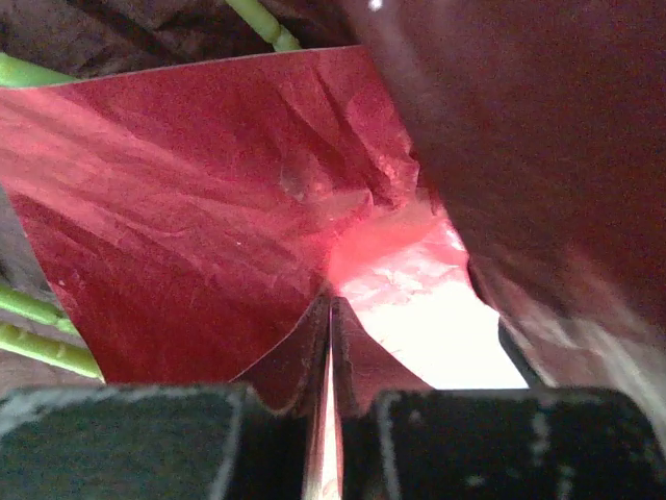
[request] Depth reading at the spot at 301,388? Answer in m.
[reply] Depth: 0.076 metres.
[request] Checking: how far is the spot at 298,146 from my camera right now? Answer in m.
[reply] The depth is 0.112 metres.
[request] Work out how far the spot at 48,83 is from the camera's viewpoint. Answer in m.
[reply] That's 0.088 metres.
[request] Estimate depth: the spot at 118,220. Answer in m.
[reply] It's 0.108 metres away.
[request] What's the distance from my viewpoint to the spot at 110,332? Answer in m.
[reply] 0.111 metres or so.
